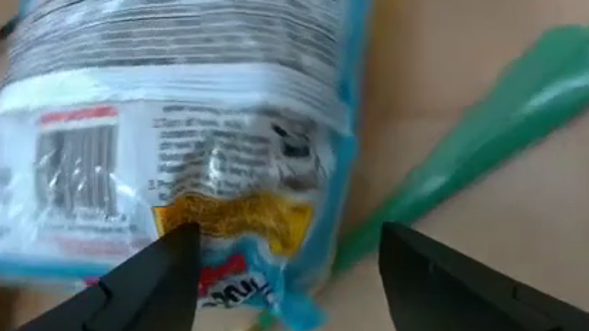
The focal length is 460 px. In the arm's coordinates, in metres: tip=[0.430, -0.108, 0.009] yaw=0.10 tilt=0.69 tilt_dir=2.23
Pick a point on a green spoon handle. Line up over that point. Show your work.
Green spoon handle: at (488, 129)
Going straight down, the gripper lands at: (292, 240)
Offset right in the picture: about 0.046 m
Offset up in the picture: about 0.029 m
Picture right, in the arm's axes = (cos(yaw), sin(yaw)) = (cos(0.10), sin(0.10)) = (0.995, 0.100)
Picture up, in the arm's axes = (-sin(yaw), cos(yaw)) = (-0.100, 0.995)
Move = offset right * picture right + offset up * picture up = 0.046 * (0.995, 0.100) + 0.029 * (-0.100, 0.995) = (0.043, 0.033) m
New position = tip + move = (0.430, -0.108) + (0.043, 0.033) = (0.473, -0.075) m
Length of the move = sqrt(0.043^2 + 0.033^2) = 0.054 m
Lined up to begin with (within 0.02 m)? 0.054 >= 0.02, so no
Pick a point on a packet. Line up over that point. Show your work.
Packet: at (177, 129)
Going straight down, the gripper lands at: (292, 240)
Offset right in the picture: about -0.015 m
Offset up in the picture: about 0.023 m
Picture right, in the arm's axes = (cos(yaw), sin(yaw)) = (cos(0.10), sin(0.10)) = (0.995, 0.100)
Picture up, in the arm's axes = (-sin(yaw), cos(yaw)) = (-0.100, 0.995)
Move = offset right * picture right + offset up * picture up = -0.015 * (0.995, 0.100) + 0.023 * (-0.100, 0.995) = (-0.017, 0.021) m
New position = tip + move = (0.430, -0.108) + (-0.017, 0.021) = (0.413, -0.087) m
Length of the move = sqrt((-0.017)^2 + 0.021^2) = 0.027 m
Lined up to begin with (within 0.02 m)? 0.027 >= 0.02, so no
